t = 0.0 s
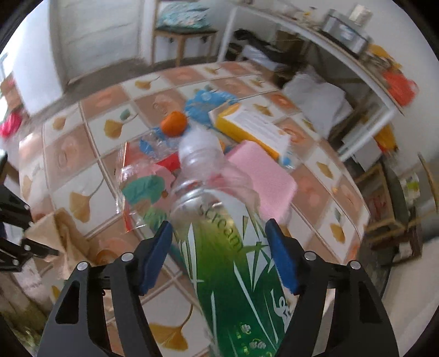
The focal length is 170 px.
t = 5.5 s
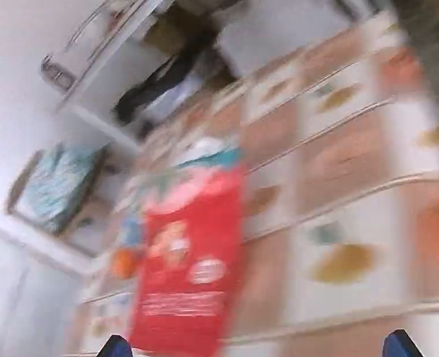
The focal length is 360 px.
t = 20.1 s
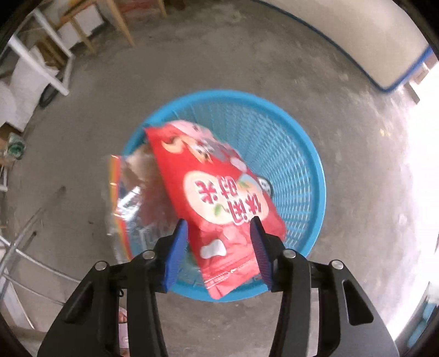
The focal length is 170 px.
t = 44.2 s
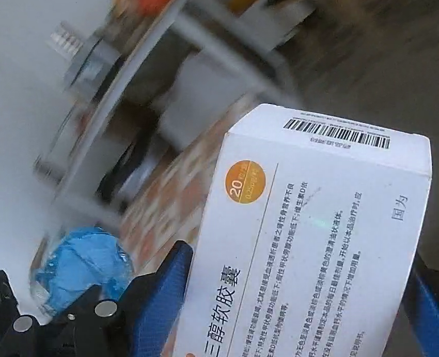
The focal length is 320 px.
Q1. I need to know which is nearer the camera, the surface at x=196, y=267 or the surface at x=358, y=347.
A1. The surface at x=358, y=347.

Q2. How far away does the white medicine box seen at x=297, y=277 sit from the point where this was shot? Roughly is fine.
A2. 9 centimeters.

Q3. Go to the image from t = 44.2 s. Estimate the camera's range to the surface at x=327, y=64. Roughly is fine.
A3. 134 centimeters.

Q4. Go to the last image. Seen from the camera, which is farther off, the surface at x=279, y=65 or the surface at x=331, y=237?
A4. The surface at x=279, y=65.

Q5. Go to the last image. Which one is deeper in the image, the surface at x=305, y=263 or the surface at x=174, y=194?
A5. The surface at x=174, y=194.

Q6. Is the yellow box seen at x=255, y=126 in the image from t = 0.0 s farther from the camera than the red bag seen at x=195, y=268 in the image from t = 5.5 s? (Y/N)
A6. N.

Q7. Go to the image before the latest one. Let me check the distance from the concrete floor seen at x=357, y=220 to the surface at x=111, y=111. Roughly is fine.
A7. 85 centimeters.

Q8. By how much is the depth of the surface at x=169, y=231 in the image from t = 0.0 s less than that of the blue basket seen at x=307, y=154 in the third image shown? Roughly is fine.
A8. 7 centimeters.

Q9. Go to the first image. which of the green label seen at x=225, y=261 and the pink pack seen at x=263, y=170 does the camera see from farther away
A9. The pink pack.

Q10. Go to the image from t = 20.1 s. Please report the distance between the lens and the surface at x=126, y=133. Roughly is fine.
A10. 45 centimeters.

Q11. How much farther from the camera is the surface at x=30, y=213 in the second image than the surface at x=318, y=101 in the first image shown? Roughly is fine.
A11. 57 centimeters.

